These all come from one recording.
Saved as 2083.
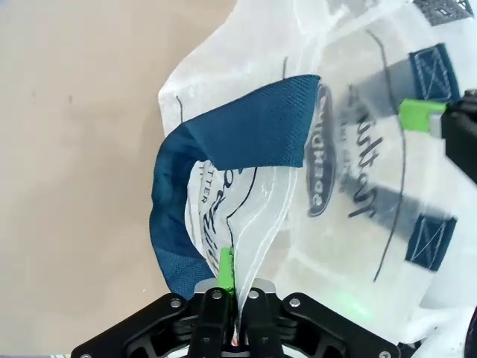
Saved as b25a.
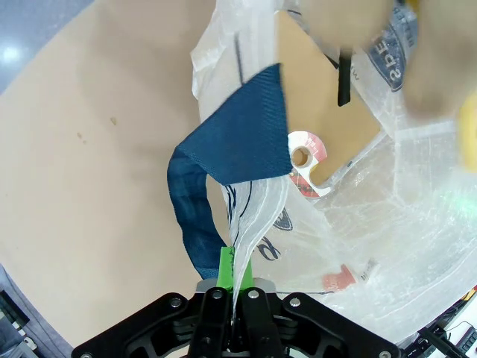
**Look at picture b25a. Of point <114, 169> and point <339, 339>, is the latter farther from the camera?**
no

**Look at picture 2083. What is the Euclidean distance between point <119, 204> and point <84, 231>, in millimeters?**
63 millimeters

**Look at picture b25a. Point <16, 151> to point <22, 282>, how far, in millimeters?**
223 millimeters

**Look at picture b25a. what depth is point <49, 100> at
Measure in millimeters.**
316 millimeters

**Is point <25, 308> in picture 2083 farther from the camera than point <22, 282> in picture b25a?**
no

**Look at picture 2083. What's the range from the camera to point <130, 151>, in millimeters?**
342 millimeters

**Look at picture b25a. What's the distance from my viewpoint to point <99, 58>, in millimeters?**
318 millimeters

